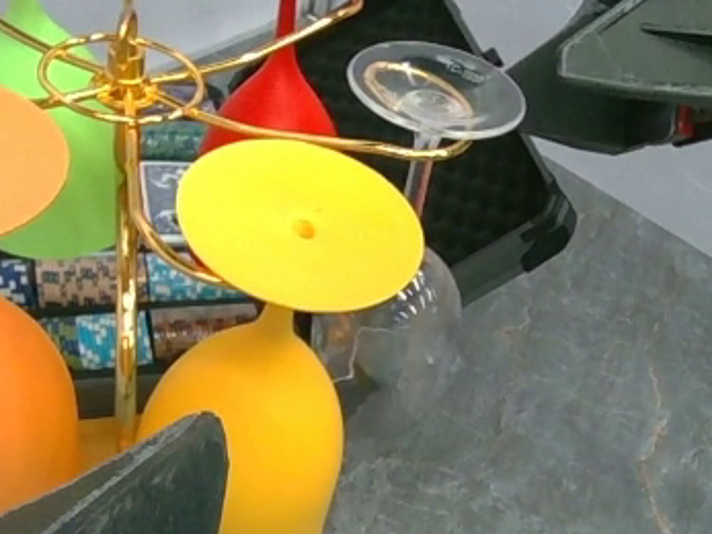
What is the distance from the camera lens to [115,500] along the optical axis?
109 millimetres

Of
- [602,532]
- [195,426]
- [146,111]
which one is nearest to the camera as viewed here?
[195,426]

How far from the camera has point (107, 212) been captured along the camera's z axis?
459mm

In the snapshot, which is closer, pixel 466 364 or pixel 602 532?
pixel 602 532

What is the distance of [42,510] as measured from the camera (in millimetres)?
106

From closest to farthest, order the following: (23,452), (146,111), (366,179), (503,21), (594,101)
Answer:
1. (366,179)
2. (23,452)
3. (146,111)
4. (594,101)
5. (503,21)

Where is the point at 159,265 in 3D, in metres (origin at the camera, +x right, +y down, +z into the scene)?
(-0.131, 0.000, 0.637)

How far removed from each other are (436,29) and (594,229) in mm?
266

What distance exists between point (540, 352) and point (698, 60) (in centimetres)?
43.8

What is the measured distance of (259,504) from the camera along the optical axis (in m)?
0.328

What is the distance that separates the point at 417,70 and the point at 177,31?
25.30 inches

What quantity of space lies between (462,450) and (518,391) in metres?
0.080

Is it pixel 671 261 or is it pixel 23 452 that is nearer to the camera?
pixel 23 452

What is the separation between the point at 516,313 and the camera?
75.6 cm

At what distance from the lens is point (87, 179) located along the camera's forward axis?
444mm

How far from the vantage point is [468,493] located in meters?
0.617

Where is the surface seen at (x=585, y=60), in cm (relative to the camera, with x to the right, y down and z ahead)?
(8.2, -7.3, 30.9)

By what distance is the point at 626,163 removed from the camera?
0.917 m

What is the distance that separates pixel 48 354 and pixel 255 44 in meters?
0.730

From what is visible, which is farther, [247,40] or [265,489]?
[247,40]

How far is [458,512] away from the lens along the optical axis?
0.604 meters

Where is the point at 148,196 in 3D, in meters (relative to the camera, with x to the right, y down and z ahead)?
(-0.150, -0.051, 0.698)

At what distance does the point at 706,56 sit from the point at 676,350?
0.491 m
